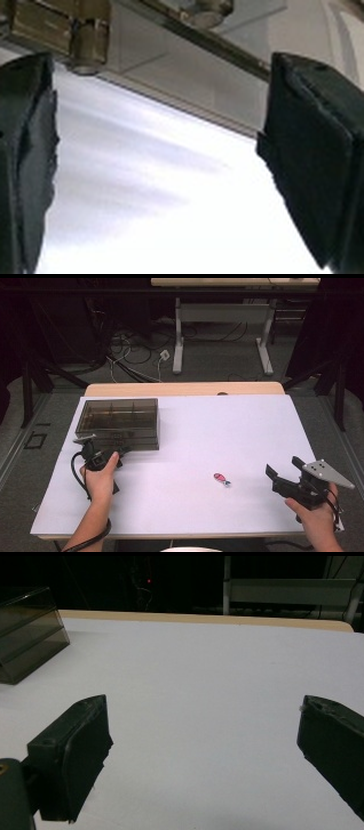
nearest pick (the spot at pixel (136, 34), the spot at pixel (48, 1)) = The spot at pixel (48, 1)
lens-to-spot at pixel (167, 223) distance = 0.152 m
the spot at pixel (293, 144) range from camera = 0.099 m
the spot at pixel (236, 127) depth estimate = 0.184 m
